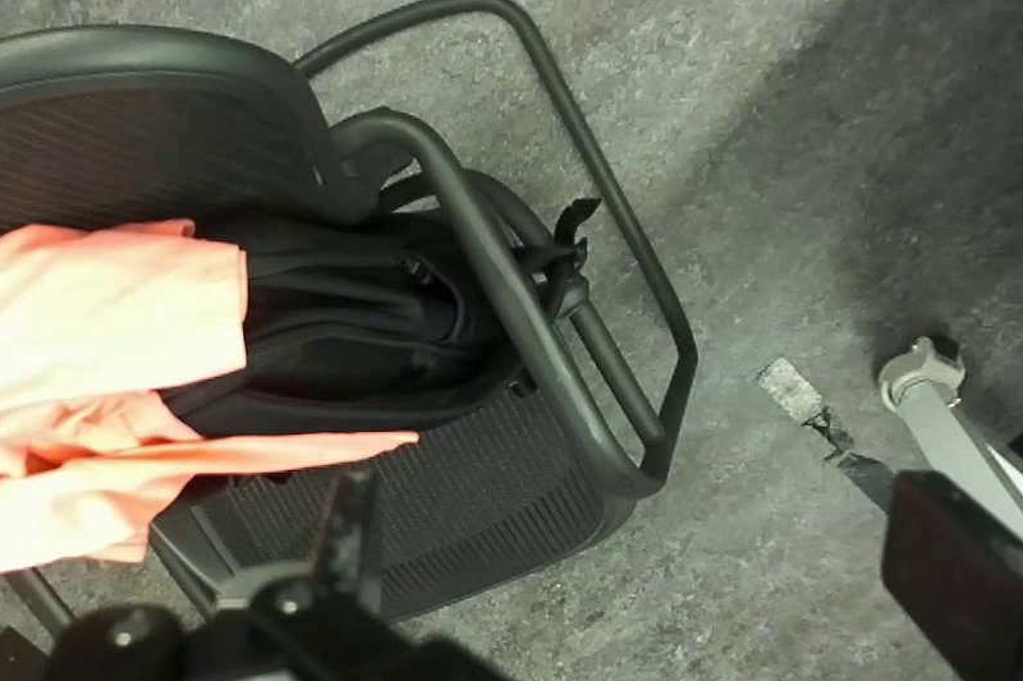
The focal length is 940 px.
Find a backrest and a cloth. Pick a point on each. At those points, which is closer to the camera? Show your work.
Backrest: at (91, 127), depth ≈ 45.0 cm
Cloth: at (74, 318), depth ≈ 50.1 cm
Compare the depths: 45.0 < 50.1
Closer to the camera: backrest
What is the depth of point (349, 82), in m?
1.34
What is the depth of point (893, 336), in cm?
129.5
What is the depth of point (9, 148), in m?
0.45
